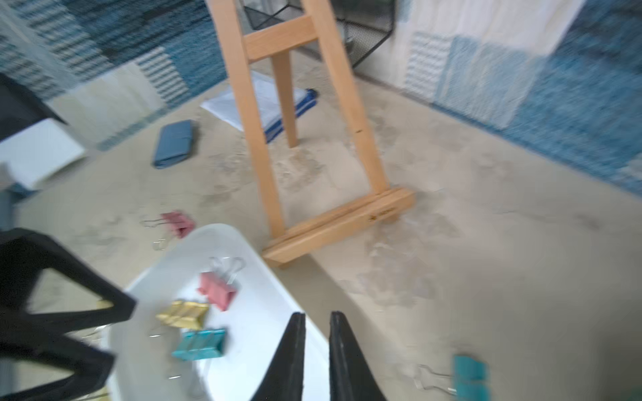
From end to end, how long is the pink clip located at 219,293?
[1] 50 millimeters [2] 233 millimeters [3] 23 millimeters [4] 108 millimeters
1
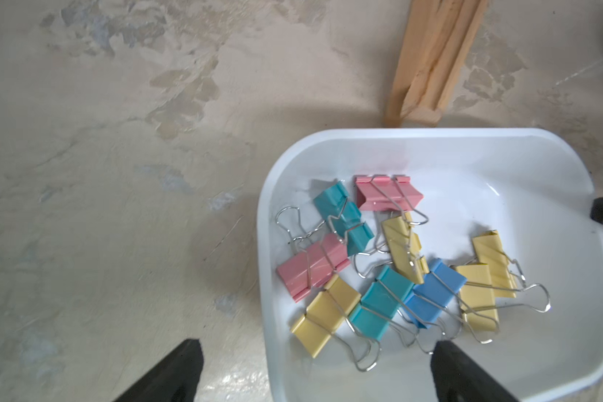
From end to end, how long is the pink binder clip located at 383,192?
[1] 28 millimeters [2] 51 millimeters
2
